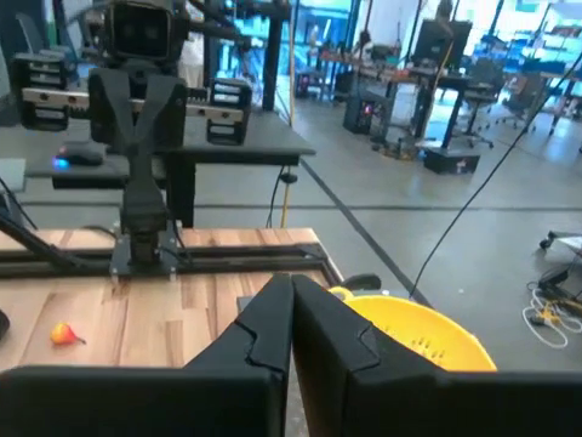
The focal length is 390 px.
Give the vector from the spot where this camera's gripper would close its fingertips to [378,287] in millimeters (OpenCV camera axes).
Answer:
(169, 115, 678)

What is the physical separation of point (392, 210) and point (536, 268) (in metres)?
1.099

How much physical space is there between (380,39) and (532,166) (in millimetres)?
2578

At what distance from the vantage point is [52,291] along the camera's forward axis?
2.193 feet

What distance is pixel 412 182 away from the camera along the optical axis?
4113 mm

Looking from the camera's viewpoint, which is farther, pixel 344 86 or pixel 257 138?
pixel 344 86

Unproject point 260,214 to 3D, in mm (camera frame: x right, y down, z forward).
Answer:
(-244, -33, 3036)

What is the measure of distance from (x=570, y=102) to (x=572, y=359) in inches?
204.80

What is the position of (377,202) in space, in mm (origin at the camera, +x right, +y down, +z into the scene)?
(754, -144, 3541)

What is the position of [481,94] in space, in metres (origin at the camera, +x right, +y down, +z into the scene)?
(2.337, -1.529, 5.030)

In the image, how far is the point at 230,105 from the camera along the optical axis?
0.342m

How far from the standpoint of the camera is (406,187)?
398.3 centimetres

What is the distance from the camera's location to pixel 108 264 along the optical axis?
0.733 meters

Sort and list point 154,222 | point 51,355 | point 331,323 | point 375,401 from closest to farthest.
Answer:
point 375,401 < point 331,323 < point 51,355 < point 154,222

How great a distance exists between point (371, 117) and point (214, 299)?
5174mm

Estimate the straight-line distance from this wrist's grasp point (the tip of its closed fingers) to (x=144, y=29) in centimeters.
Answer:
28.5

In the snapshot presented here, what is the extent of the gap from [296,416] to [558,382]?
0.360 meters

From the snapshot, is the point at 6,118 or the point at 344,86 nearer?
the point at 6,118

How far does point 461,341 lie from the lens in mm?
386

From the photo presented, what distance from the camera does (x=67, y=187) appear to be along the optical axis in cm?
100.4

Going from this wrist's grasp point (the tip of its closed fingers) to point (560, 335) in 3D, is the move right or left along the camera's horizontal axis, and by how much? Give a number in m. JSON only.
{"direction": "right", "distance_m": 1.421}

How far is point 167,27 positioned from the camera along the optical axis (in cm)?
30.8

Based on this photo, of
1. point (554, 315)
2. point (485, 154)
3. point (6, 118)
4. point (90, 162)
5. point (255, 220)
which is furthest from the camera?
point (485, 154)

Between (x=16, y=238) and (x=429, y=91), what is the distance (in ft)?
15.262

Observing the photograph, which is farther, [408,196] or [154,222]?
[408,196]

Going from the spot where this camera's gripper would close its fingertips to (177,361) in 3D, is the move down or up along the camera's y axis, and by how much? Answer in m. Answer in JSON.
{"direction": "down", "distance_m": 0.195}

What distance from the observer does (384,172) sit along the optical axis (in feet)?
14.049
